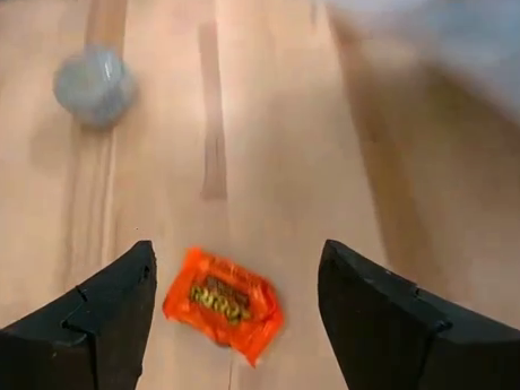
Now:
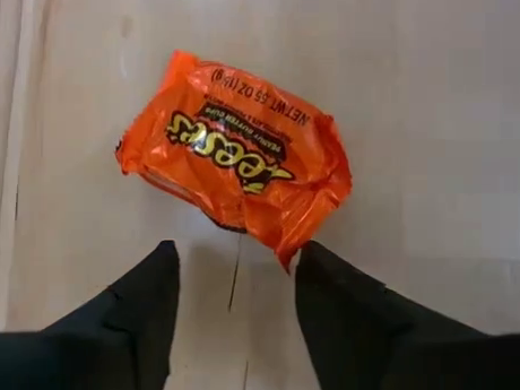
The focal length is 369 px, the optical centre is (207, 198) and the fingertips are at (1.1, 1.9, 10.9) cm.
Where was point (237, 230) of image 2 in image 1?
[227, 346]
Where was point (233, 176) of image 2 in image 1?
[223, 317]
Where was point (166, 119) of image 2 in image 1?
[187, 287]
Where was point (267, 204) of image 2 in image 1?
[240, 331]
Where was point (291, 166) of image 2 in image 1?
[252, 309]
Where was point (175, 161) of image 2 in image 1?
[193, 311]
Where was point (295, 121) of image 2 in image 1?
[252, 286]
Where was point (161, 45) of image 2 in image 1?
[180, 240]
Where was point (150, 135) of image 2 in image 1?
[180, 297]
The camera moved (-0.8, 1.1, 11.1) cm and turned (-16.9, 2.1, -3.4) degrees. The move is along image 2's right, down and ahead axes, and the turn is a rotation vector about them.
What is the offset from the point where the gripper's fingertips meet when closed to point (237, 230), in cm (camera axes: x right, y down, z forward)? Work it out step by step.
Same point in image 1: (227, 346)
Lens distortion: small
With the camera's turn undone = (227, 346) rotated by (16.9, -2.1, 3.4) degrees = (207, 230)
Disparity in x = 207 - 237 = -30 px
Pixels from centre = 207 - 207 = 0 px
Depth = (focal length * move right - pixels from centre * move ahead) / disparity = (369 * (-0.8) - 0 * 11.1) / (-30) = (-295.2 - 0) / (-30) = -295.2 / (-30) = 9.8 cm
Right of the camera = (x - centre x) * depth / focal length = (237 - 207) * 9.8 / 369 = 0.8 cm
Down from the camera = (y - centre y) * depth / focal length = (230 - 198) * 9.8 / 369 = 0.8 cm
From the fingertips = (right, down, depth) - fingertips = (0.8, 0.8, 9.8) - (1.1, 1.9, 10.9) = (-0.3, -1.1, -1.1) cm
Between the fingers? maybe
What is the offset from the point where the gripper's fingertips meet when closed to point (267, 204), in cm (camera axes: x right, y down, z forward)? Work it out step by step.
Same point in image 1: (240, 331)
Lens distortion: small
With the camera's turn undone = (240, 331) rotated by (16.9, -2.1, 3.4) degrees = (220, 218)
Disparity in x = 220 - 267 = -47 px
Pixels from centre = 220 - 207 = 13 px
Depth = (focal length * move right - pixels from centre * move ahead) / disparity = (369 * (-0.8) - 13 * 11.1) / (-47) = (-295.2 - 144.3) / (-47) = -439.5 / (-47) = 9.4 cm
Right of the camera = (x - centre x) * depth / focal length = (267 - 207) * 9.4 / 369 = 1.5 cm
Down from the camera = (y - centre y) * depth / focal length = (204 - 198) * 9.4 / 369 = 0.2 cm
From the fingertips = (right, down, depth) - fingertips = (1.5, 0.2, 9.4) - (1.1, 1.9, 10.9) = (0.4, -1.7, -1.5) cm
Between the fingers? no
